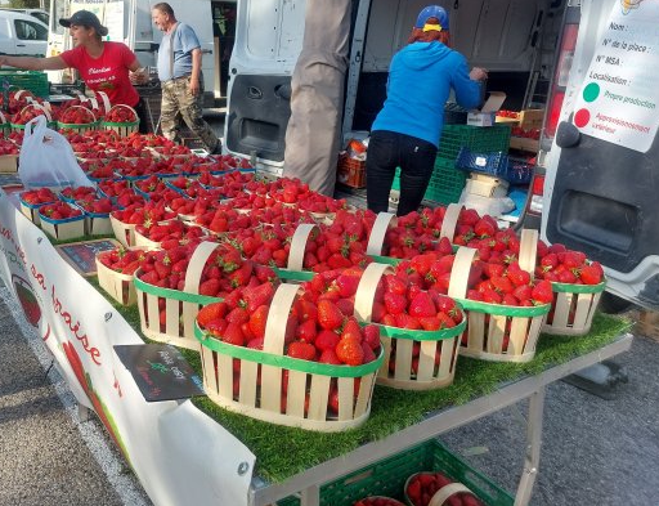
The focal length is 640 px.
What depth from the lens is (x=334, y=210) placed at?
3.39m

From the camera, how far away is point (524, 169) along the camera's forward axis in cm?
574

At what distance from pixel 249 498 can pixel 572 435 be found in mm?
2425

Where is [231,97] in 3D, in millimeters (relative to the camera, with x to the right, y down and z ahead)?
(-1001, -1582, 6465)

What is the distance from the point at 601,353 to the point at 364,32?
170 inches

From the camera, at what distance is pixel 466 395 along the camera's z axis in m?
1.95

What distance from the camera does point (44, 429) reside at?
129 inches

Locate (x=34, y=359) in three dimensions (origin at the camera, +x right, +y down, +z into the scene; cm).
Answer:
(-182, 66, 392)

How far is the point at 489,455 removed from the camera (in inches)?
129

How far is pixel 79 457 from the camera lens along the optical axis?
3.07m

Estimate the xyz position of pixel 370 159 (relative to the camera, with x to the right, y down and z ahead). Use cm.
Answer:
(29, -68, 459)

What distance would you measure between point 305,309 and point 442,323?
0.41m

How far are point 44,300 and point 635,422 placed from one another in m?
3.19

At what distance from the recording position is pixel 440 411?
1.90 metres

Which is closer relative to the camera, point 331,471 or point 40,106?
point 331,471

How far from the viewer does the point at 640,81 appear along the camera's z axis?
3.30m

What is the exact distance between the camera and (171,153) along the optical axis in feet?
15.5

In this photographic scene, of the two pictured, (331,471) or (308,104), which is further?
(308,104)

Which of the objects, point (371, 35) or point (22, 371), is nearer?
point (22, 371)

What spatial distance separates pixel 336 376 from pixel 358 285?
0.46m

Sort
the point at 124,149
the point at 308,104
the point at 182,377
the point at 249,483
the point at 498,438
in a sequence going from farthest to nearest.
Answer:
the point at 308,104, the point at 124,149, the point at 498,438, the point at 182,377, the point at 249,483

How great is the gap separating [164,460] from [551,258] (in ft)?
4.98

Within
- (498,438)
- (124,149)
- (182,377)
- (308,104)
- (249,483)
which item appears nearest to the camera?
(249,483)
